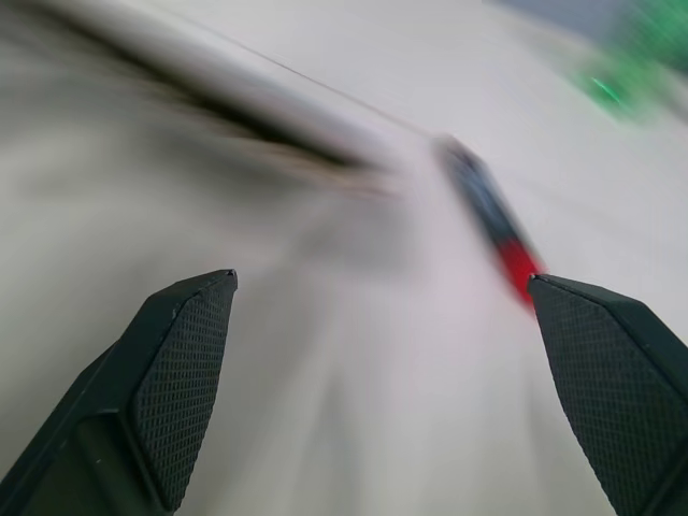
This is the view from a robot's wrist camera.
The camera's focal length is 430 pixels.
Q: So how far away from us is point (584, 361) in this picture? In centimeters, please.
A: 7.9
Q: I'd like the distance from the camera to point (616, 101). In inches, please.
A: 17.6
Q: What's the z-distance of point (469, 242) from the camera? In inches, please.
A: 10.4
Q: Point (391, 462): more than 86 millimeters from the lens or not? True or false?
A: True
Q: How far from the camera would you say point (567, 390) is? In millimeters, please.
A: 85
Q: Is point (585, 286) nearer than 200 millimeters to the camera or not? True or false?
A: True
